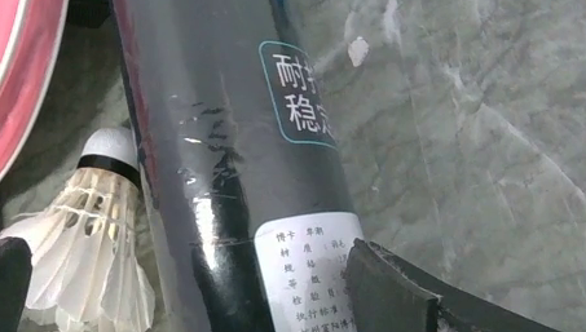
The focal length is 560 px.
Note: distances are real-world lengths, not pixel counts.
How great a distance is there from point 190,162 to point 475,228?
0.10 meters

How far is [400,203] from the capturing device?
0.21m

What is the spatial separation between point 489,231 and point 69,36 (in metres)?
0.20

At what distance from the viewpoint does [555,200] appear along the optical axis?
0.20m

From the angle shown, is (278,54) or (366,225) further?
(366,225)

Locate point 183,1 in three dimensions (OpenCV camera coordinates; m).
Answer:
(-0.032, -0.047, 0.160)

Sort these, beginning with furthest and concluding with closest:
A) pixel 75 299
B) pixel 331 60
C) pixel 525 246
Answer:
pixel 331 60
pixel 525 246
pixel 75 299

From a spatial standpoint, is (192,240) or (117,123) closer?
(192,240)

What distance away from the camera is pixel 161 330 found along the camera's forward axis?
0.22 m

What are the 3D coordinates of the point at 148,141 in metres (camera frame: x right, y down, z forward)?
(-0.042, -0.007, 0.159)

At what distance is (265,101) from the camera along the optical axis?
6.09 inches

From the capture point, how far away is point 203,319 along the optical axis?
0.14 m

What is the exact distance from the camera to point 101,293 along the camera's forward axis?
0.599ft

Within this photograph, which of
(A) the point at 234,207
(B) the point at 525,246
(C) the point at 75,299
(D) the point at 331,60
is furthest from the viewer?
(D) the point at 331,60

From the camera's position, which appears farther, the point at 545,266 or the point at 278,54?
the point at 545,266

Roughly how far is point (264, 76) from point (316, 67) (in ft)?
0.24

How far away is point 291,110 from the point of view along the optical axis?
157mm

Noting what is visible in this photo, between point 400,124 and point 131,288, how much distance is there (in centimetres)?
11.6

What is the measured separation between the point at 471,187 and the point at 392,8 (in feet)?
0.25

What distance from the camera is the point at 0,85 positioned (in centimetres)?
18.6

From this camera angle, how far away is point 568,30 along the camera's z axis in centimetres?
21.0

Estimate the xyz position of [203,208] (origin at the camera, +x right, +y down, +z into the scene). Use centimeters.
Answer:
(-2.4, 1.1, 14.6)

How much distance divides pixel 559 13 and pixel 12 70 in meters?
0.19
